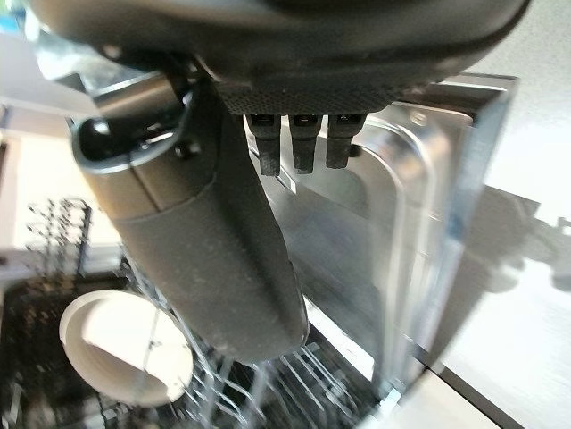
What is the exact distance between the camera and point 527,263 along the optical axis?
0.47 metres

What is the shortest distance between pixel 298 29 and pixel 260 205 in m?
0.04

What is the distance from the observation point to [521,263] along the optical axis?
47.5cm

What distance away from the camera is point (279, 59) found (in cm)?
4.8

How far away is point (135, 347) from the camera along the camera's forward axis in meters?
0.39

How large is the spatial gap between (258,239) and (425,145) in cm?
15.4

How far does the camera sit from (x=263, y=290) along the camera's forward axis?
0.07m

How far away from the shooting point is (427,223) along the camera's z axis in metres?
0.18

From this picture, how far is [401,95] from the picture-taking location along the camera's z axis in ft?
0.22

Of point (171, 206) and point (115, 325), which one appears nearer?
point (171, 206)

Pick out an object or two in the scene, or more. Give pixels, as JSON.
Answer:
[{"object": "plate", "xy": [126, 344]}]

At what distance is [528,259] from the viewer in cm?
46.9

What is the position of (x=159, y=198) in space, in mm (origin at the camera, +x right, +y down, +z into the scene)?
(-23, -5, 49)

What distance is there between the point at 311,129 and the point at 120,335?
1.365 ft

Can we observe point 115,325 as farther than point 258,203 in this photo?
Yes

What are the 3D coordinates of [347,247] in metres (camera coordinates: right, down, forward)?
(0.056, 0.021, 0.242)

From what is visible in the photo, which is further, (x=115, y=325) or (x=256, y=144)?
(x=115, y=325)
